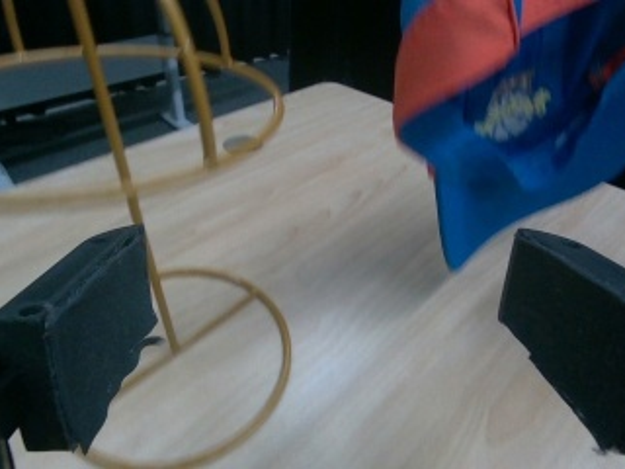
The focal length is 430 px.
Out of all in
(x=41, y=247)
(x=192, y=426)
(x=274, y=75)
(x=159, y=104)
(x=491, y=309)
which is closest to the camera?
(x=192, y=426)

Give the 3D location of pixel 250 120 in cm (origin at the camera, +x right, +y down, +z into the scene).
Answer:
(-8.6, -15.8, 58.4)

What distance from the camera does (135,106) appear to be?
6.641 feet

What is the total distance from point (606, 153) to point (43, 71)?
172.7 centimetres

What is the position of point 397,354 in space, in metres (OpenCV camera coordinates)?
(0.058, 0.083, 0.298)

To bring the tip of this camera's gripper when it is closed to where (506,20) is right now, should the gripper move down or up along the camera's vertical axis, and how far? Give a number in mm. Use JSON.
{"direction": "up", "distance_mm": 90}

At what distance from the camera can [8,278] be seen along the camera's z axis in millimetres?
331

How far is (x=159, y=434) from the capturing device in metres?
0.243

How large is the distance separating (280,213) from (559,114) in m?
0.245

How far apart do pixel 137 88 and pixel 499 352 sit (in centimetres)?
226.4

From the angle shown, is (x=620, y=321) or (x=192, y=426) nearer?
(x=620, y=321)

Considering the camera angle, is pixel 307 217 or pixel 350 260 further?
pixel 307 217

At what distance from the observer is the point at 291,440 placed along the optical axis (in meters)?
0.247

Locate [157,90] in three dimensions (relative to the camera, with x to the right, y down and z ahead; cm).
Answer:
(-81.9, -75.6, 218.2)

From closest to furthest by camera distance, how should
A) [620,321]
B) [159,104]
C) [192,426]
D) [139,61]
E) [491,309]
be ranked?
1. [620,321]
2. [192,426]
3. [491,309]
4. [139,61]
5. [159,104]

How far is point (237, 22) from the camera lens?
2.332 metres

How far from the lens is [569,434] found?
0.261 meters

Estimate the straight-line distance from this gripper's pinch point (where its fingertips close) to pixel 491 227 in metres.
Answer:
0.194

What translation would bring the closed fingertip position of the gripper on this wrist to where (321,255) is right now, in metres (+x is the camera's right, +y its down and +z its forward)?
(0.004, 0.010, 0.260)

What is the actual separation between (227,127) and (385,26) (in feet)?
3.621

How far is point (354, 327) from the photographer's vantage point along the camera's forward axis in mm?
314

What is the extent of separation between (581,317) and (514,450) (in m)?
0.221

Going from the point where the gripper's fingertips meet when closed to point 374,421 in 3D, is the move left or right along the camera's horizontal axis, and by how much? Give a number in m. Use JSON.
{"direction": "right", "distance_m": 0.034}

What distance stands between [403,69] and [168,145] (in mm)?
401

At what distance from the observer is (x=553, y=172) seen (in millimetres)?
267

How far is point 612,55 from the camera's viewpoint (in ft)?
0.763

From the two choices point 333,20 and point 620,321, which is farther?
point 333,20
